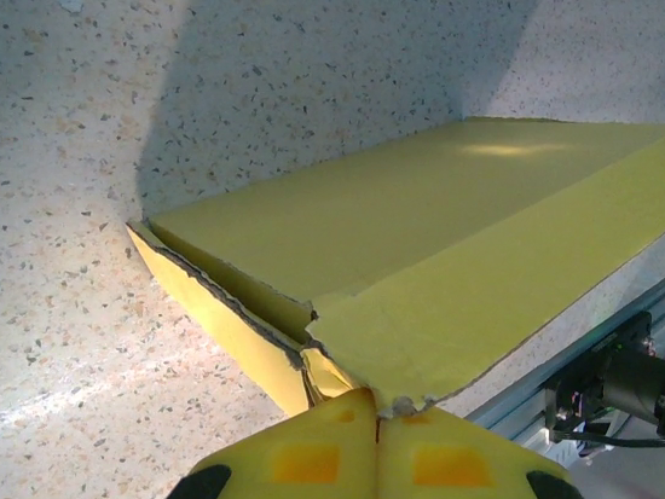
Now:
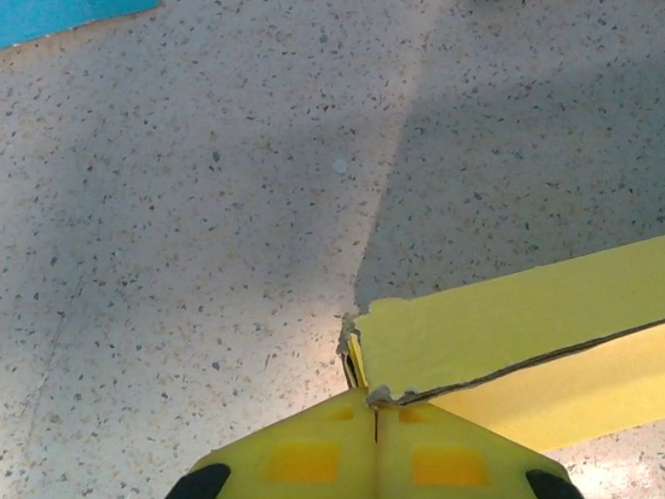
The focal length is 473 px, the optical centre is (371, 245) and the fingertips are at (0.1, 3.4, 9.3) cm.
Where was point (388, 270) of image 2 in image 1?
[152, 154]
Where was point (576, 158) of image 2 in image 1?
[353, 41]
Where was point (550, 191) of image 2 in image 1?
[328, 73]
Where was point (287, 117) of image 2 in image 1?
out of view
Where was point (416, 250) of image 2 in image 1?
[186, 131]
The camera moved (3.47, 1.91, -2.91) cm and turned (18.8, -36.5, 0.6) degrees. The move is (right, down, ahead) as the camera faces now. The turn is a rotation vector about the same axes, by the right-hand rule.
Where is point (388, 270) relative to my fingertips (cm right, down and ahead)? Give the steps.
In image 1: (152, 154)
Lens distortion: small
With the camera's turn undone = (152, 154) rotated by (-18.8, 36.5, -0.6) degrees = (472, 318)
Parallax in x = 472 - 388 = 84 px
Pixels from centre = 472 - 371 = 101 px
Depth = (focal length * move right - pixels from centre * move ahead) / parallax = (473 * 3.47 - 101 * (-2.91)) / 84 = (1641.31 - (-293.91)) / 84 = 1935.22 / 84 = 23.0 cm
Right of the camera = (x - centre x) * depth / focal length = (388 - 371) * 23.0 / 473 = 0.8 cm
Down from the camera = (y - centre y) * depth / focal length = (270 - 245) * 23.0 / 473 = 1.2 cm
Offset = (right, down, depth) - fingertips = (0.8, 1.2, 23.0) - (0.1, 3.4, 9.3) = (0.7, -2.2, 13.7) cm
Between the fingers? no
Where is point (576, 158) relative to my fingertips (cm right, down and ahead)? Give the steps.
In image 1: (353, 41)
Lens distortion: small
With the camera's turn undone = (353, 41) rotated by (-18.8, 36.5, -0.6) degrees = (681, 189)
Parallax in x = 681 - 576 = 105 px
Pixels from centre = 681 - 371 = 310 px
Depth = (focal length * move right - pixels from centre * move ahead) / parallax = (473 * 3.47 - 310 * (-2.91)) / 105 = (1641.31 - (-902.1)) / 105 = 2543.41 / 105 = 24.2 cm
Right of the camera = (x - centre x) * depth / focal length = (576 - 371) * 24.2 / 473 = 10.5 cm
Down from the camera = (y - centre y) * depth / focal length = (158 - 245) * 24.2 / 473 = -4.5 cm
Offset = (right, down, depth) - fingertips = (10.5, -4.5, 24.2) - (0.1, 3.4, 9.3) = (10.4, -7.9, 14.9) cm
Between the fingers? no
